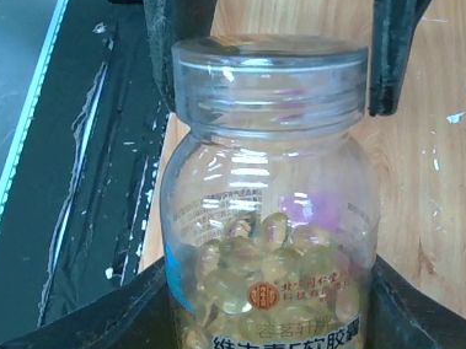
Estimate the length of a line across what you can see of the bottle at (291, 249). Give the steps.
Actual span ≈ 4.5 cm
Edge pixels: (165, 249), (374, 249)
Span in the image = 374 - 165 = 209 px
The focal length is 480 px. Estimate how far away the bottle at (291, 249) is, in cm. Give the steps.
Depth = focal length × actual span / span in the image = 480 × 4.5 / 209 = 10.3 cm
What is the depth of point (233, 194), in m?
0.097
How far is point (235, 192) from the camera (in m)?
0.097
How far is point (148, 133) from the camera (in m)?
0.384
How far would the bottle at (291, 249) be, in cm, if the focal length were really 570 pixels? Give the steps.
Depth = focal length × actual span / span in the image = 570 × 4.5 / 209 = 12.3 cm
